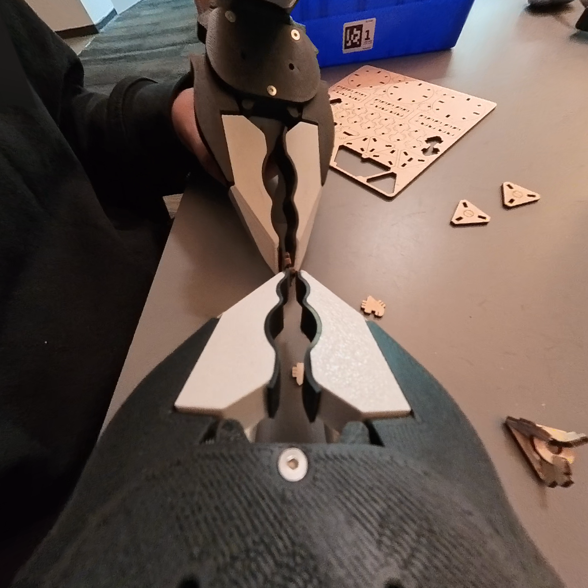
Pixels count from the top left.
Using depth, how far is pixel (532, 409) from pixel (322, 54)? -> Roughly 0.46 meters in a straight line.
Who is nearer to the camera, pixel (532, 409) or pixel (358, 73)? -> It's pixel (532, 409).
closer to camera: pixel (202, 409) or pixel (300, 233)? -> Pixel (202, 409) is closer to the camera.
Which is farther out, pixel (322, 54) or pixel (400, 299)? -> The more distant is pixel (322, 54).
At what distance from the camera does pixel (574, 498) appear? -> Estimated at 0.12 meters.
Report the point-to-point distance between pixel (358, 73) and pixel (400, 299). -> My estimate is 0.33 meters.
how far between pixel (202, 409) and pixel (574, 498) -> ~0.19 meters
